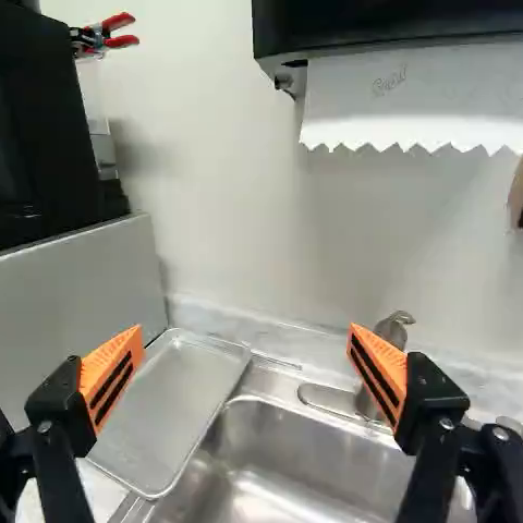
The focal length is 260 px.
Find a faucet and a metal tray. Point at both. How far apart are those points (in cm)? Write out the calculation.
Faucet: at (391, 327), depth ≈ 39.2 cm
Metal tray: at (187, 375), depth ≈ 56.9 cm
Difference across the image ≈ 37.3 cm
Depth difference = 56.9 − 39.2 = 17.7 cm
Distance = √(difference across the image² + depth difference²) = √(37.3² + 17.7²) = 41.3 cm
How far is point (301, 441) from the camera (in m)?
0.493
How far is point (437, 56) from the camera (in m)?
0.206
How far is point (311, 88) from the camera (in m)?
0.253
